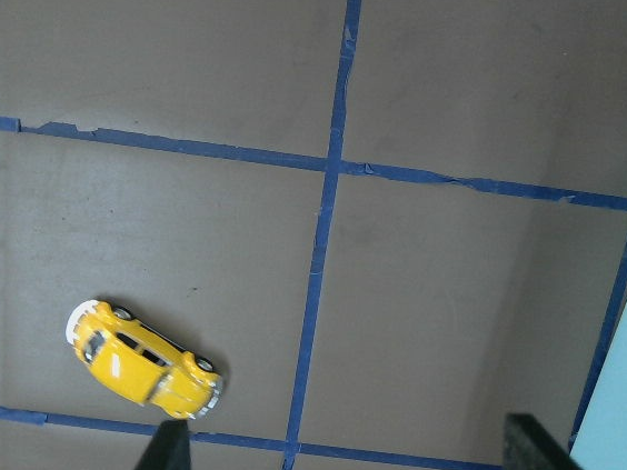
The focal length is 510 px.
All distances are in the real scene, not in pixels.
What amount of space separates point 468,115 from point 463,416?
0.245 m

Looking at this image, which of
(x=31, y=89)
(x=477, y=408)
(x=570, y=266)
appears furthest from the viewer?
(x=477, y=408)

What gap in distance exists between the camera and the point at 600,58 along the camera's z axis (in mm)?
368

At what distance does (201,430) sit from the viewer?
434mm

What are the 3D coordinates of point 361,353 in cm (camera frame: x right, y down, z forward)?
(3.9, 9.7, 41.7)

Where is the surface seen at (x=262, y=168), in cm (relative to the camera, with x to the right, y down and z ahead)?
(-3.8, -5.0, 38.3)

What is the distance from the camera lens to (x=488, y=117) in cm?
37.6

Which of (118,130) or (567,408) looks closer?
(118,130)

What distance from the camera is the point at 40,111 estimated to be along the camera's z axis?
1.223 feet

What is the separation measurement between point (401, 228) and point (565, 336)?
16.1 centimetres

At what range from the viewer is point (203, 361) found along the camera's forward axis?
0.413 metres

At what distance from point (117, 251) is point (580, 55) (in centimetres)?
37.2

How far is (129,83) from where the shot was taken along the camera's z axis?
0.369 metres

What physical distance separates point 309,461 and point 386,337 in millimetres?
130

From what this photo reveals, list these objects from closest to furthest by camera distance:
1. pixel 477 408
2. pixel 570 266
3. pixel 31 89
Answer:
pixel 31 89 < pixel 570 266 < pixel 477 408

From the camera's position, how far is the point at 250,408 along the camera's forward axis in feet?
1.405

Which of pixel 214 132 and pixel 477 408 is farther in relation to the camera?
pixel 477 408

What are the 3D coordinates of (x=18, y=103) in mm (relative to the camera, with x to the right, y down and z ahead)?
(-215, -96, 372)

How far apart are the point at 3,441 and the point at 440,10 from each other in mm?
492

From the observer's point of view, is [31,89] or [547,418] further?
[547,418]

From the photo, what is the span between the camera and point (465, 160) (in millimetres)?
383

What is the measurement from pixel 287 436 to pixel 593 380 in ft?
0.843

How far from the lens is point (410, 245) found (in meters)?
0.397
